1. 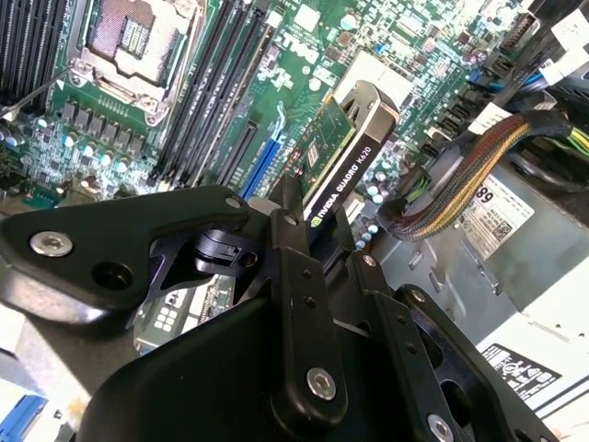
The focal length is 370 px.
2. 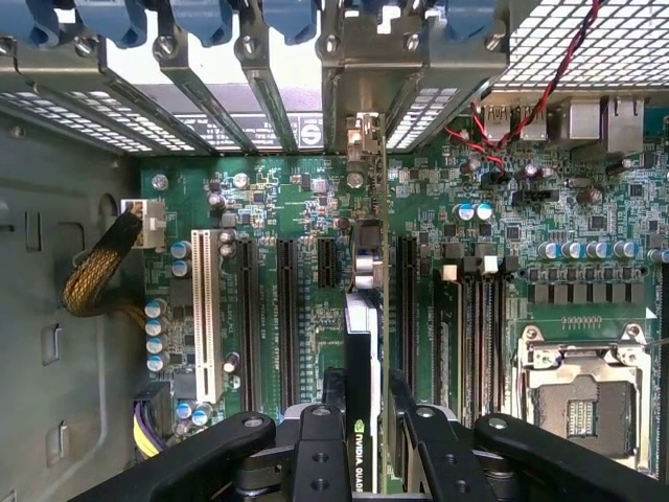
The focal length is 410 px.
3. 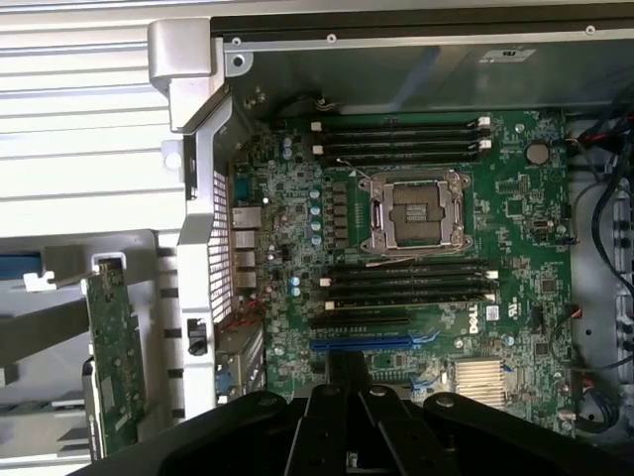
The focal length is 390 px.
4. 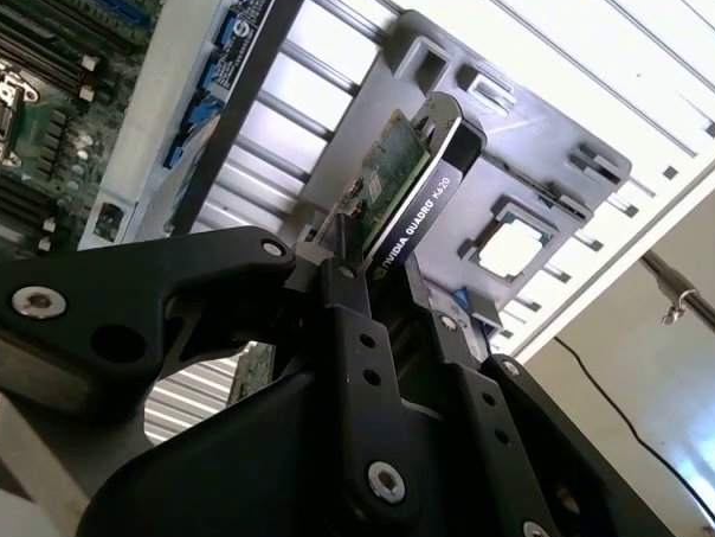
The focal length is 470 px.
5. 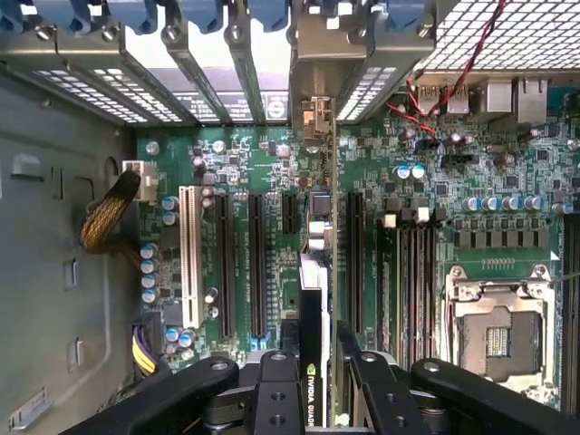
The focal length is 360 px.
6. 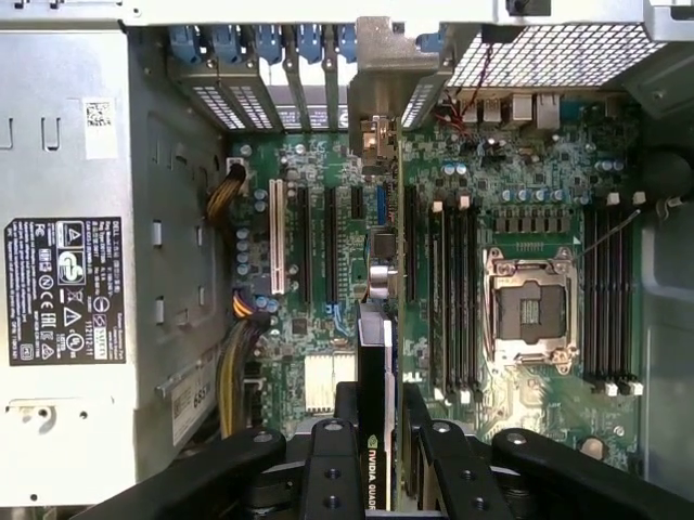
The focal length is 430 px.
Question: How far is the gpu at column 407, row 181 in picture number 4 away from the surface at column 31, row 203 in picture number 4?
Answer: 36.0cm

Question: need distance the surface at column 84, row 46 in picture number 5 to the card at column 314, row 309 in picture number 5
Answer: 12.5cm

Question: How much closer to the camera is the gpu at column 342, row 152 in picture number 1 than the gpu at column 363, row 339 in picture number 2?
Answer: 2.2cm

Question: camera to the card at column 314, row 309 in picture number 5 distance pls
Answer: 14.9cm

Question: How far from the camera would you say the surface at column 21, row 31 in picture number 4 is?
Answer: 29.7cm

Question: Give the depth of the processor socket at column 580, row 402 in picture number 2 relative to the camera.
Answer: 21.9cm

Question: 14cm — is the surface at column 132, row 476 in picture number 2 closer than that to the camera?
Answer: yes

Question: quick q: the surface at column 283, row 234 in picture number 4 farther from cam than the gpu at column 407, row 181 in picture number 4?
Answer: yes

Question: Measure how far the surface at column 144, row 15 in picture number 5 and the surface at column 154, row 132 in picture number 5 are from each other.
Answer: 12.4cm

